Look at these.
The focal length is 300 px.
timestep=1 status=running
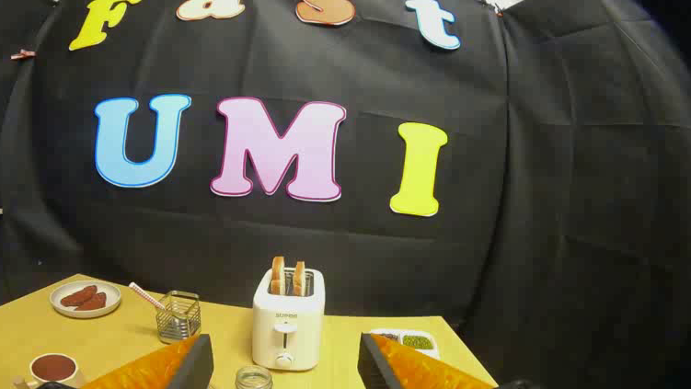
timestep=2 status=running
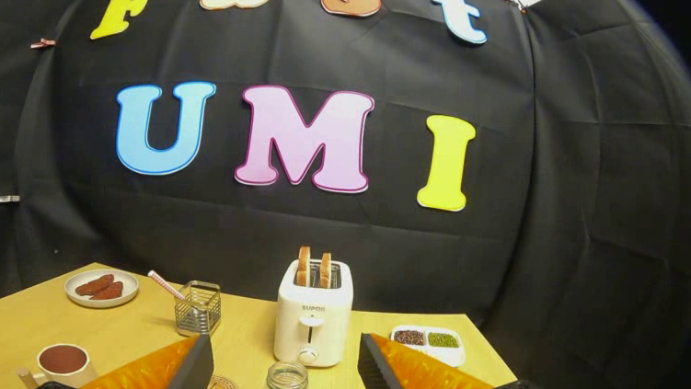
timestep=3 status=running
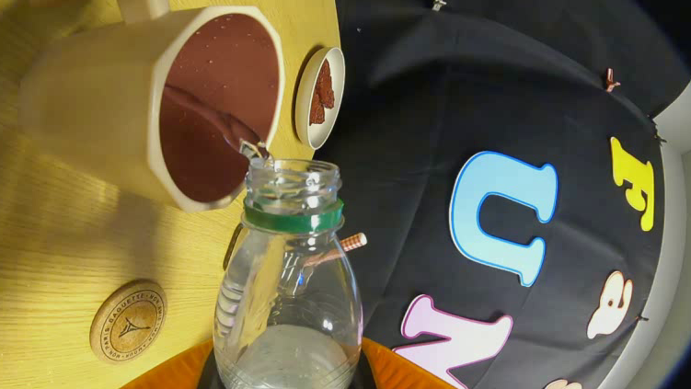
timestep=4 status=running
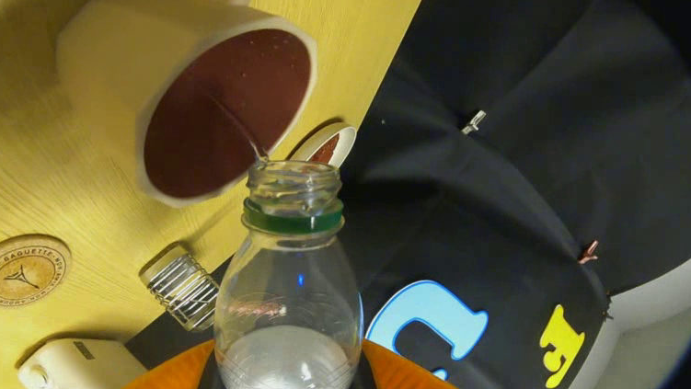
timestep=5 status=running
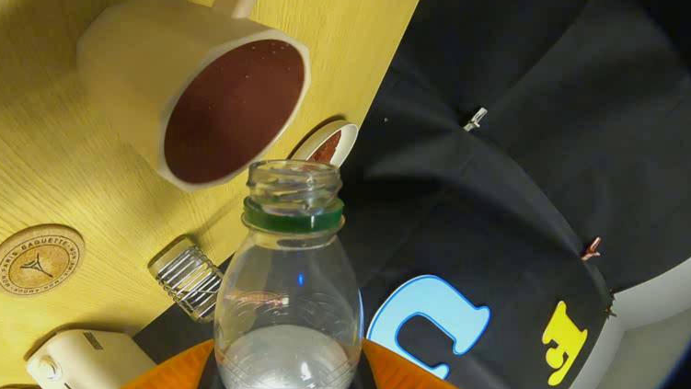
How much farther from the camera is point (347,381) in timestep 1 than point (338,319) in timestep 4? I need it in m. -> 0.329 m.
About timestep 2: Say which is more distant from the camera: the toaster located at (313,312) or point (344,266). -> Point (344,266).
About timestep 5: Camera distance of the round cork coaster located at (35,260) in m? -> 0.137 m.
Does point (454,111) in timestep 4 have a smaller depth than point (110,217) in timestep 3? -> No.
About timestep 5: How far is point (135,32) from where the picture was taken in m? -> 0.082 m.
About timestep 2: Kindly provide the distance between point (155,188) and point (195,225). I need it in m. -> 0.173 m.
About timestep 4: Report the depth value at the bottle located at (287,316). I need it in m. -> 0.087 m.
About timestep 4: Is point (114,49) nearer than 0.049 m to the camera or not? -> No.
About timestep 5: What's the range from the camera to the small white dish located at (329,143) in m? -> 0.518 m.
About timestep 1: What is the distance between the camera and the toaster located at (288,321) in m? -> 0.419 m.
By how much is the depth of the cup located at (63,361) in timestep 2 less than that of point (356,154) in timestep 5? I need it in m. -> 0.660 m.
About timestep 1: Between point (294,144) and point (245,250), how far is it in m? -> 0.349 m.
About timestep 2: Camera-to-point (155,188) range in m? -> 0.721 m.
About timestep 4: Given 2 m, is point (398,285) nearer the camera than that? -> Yes.
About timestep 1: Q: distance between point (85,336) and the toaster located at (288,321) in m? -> 0.430 m.
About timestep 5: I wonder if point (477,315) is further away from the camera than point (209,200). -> Yes.
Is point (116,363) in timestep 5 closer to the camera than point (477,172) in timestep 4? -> Yes.
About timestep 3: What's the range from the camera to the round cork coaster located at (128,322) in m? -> 0.177 m.
